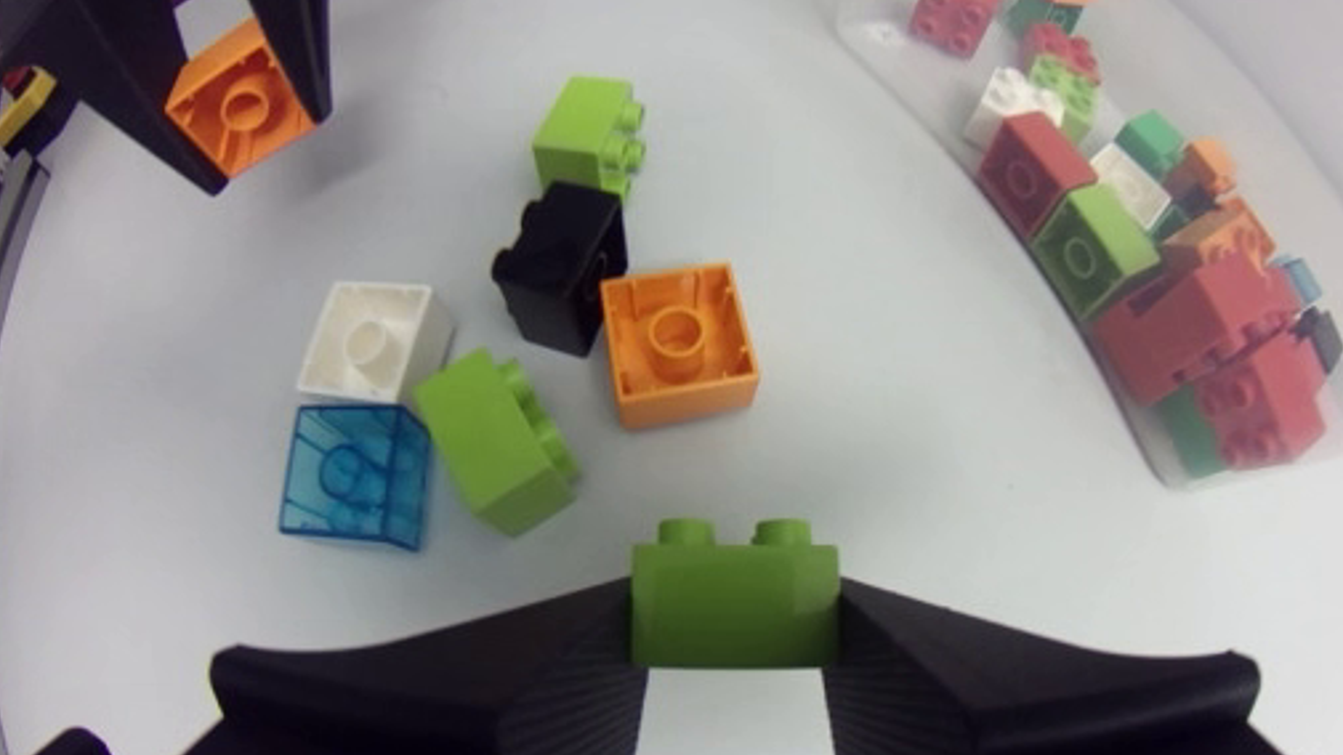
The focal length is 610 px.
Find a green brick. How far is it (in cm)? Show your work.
Pixel: (735, 591)
Opposite edges: (631, 594), (839, 594)
Span in pixels = 839 - 631 = 208 px
Physical span ~ 3.0 cm
Distance from the camera = focal length * physical span / span in pixels = 610 * 3.0 / 208 = 8.8 cm
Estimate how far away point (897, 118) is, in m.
0.20
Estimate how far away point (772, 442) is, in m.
0.15
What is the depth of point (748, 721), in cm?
12.7
